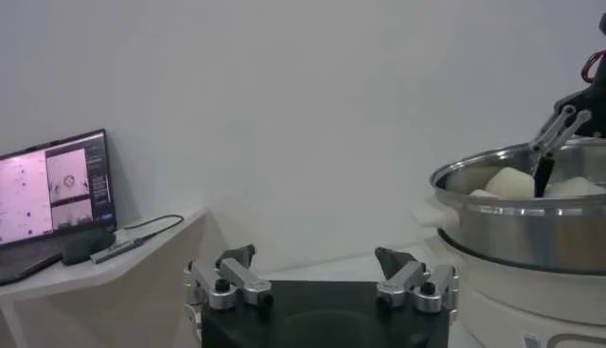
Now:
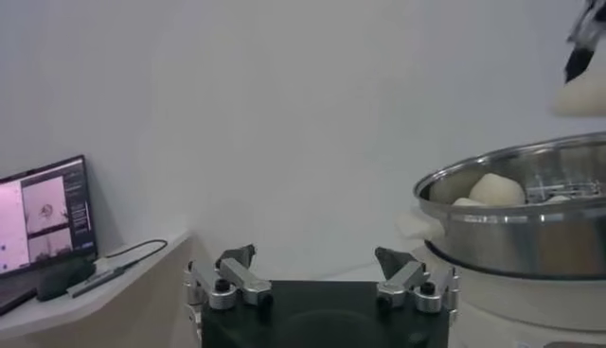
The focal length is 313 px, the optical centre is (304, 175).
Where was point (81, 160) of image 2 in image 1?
[102, 134]
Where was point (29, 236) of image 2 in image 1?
[52, 205]
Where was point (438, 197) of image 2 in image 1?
[455, 187]
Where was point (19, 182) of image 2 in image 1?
[43, 152]
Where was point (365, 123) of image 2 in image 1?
[384, 110]
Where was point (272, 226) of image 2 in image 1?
[284, 208]
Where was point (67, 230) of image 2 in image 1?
[88, 201]
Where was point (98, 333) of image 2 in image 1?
[114, 300]
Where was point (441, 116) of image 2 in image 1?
[461, 107]
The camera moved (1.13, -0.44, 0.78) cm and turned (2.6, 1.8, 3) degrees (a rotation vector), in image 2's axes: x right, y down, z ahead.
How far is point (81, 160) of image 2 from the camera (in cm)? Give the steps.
Match in image 1: (102, 134)
Lens distortion: small
Corrected for the turn = (102, 134) rotated by (-2.6, -1.8, -3) degrees = (87, 159)
Shift in x = 87 - 81 = 6 px, too small to triangulate
Estimated depth ≈ 76.0 cm
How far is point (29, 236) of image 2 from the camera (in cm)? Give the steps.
Match in image 1: (52, 205)
Lens distortion: small
Corrected for the turn = (52, 205) rotated by (-2.6, -1.8, -3) degrees = (36, 234)
Shift in x = 36 - 29 = 7 px, too small to triangulate
Estimated depth ≈ 74.4 cm
